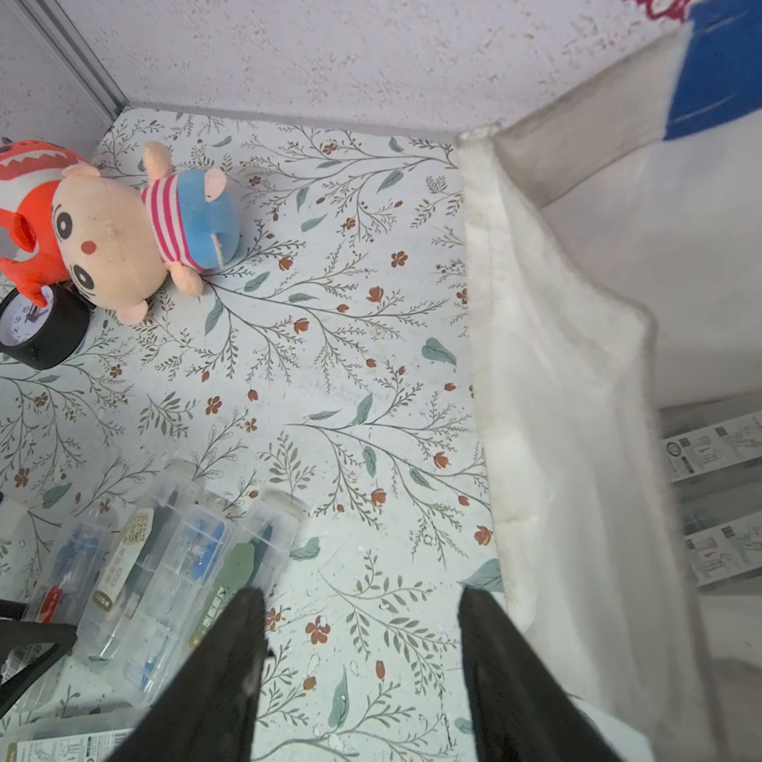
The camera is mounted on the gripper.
Which way is the canvas bag at (x=747, y=264) from the gripper, left or right? Reply in plain English.

Right, I think.

What is the depth gap between the gripper fingertips and the canvas bag at (x=747, y=264), along the approach direction only? No need to be exact. Reply in plain English.

Approx. 150 mm.

